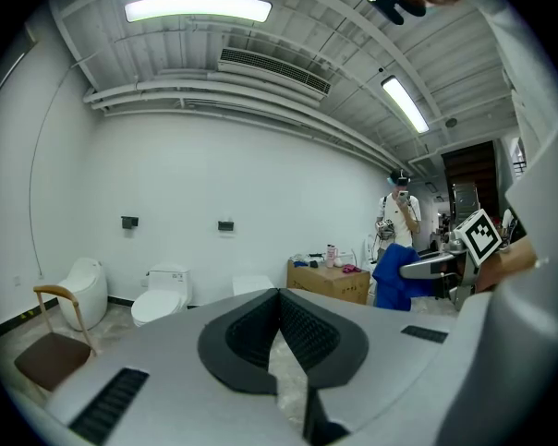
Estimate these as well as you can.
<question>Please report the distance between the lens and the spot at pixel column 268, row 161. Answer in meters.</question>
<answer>1.74 m</answer>
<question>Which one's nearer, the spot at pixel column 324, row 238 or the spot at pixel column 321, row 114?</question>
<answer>The spot at pixel column 321, row 114</answer>
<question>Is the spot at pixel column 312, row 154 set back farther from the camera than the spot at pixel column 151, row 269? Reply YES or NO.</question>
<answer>YES</answer>
